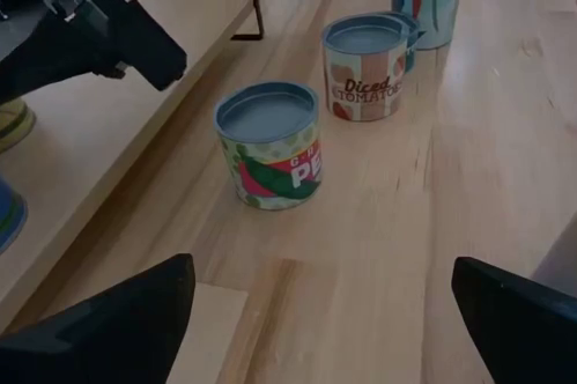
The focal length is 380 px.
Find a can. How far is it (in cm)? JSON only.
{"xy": [266, 116], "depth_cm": 23.4}
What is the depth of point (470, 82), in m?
0.32
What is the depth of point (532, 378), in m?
0.08
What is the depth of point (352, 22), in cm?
29.4
